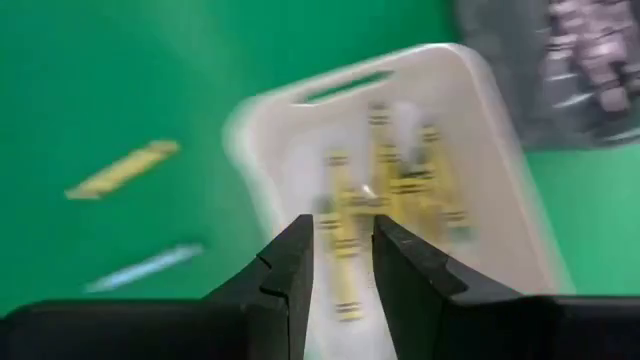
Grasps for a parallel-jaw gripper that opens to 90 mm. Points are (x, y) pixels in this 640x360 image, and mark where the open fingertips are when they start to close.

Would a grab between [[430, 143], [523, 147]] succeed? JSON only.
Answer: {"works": true}

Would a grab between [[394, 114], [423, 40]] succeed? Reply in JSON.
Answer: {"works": true}

